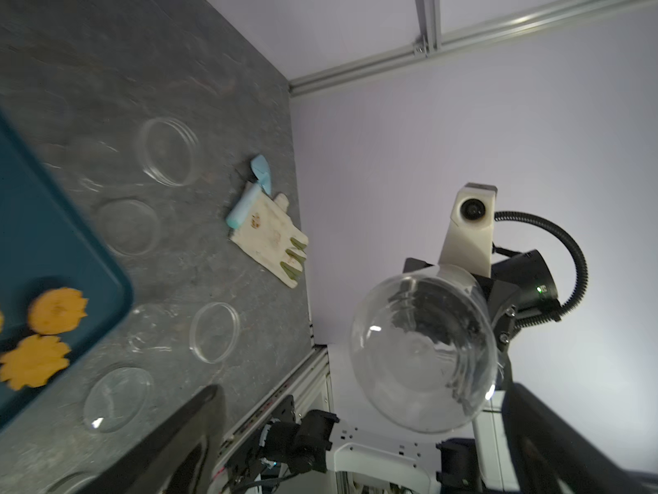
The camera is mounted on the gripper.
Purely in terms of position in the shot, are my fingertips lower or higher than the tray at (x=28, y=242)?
Lower.

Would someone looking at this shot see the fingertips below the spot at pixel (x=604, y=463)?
No.

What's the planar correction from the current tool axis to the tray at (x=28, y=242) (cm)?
Left 30.0 centimeters and down 2.5 centimeters.

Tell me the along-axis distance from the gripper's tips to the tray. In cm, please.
16.4 centimeters.

